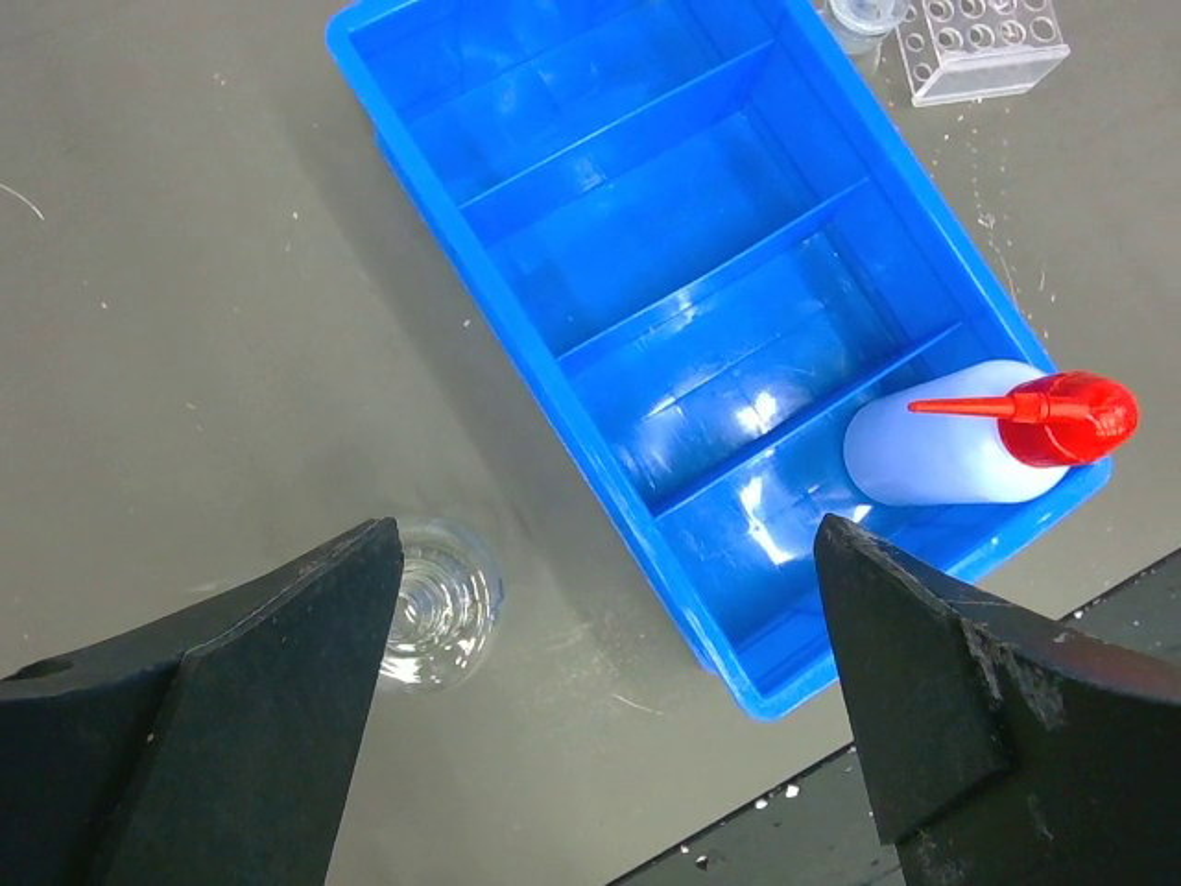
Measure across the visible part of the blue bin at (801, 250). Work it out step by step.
True span ≈ 19.9 cm
Edges: (529, 384), (907, 149)
Span in the image = √((907 − 529)² + (384 − 149)²) = 445 px
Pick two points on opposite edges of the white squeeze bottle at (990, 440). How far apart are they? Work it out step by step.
True span ≈ 5.7 cm
Edges: (989, 362), (992, 503)
Span in the image = √((992 − 989)² + (503 − 362)²) = 141 px
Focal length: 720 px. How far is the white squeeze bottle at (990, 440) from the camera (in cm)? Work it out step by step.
Distance = focal length × true span / span in the image = 720 × 5.7 / 141 = 29.1 cm
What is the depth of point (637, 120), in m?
0.35
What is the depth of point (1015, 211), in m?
0.42
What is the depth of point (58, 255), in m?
0.36
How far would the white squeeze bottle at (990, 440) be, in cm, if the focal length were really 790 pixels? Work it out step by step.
Distance = focal length × true span / span in the image = 790 × 5.7 / 141 = 31.9 cm
